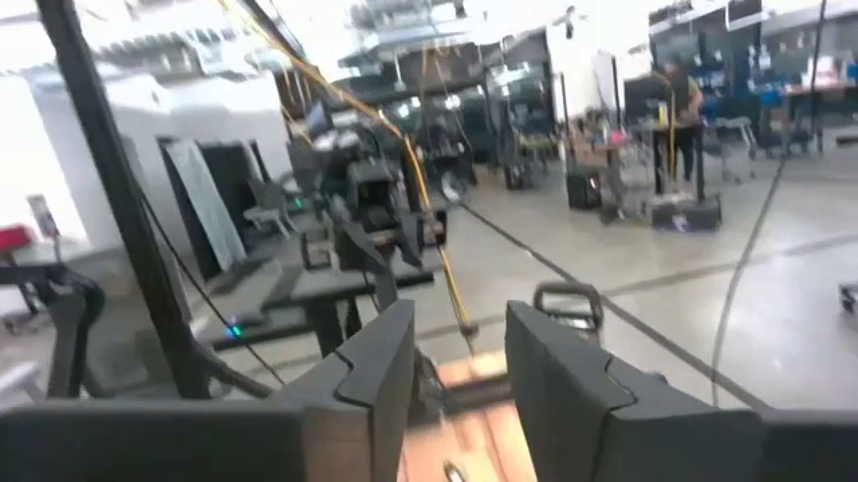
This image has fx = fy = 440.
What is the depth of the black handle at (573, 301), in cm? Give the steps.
Actual span ≈ 11.2 cm
Edges: (536, 287), (603, 312)
Span in the image = √((603 - 536)² + (312 - 287)²) = 72 px
Depth = focal length · actual span / span in the image = 440 · 11.2 / 72 = 68.4 cm
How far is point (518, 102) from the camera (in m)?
5.947
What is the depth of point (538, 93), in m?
5.913
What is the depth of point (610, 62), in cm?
541.6
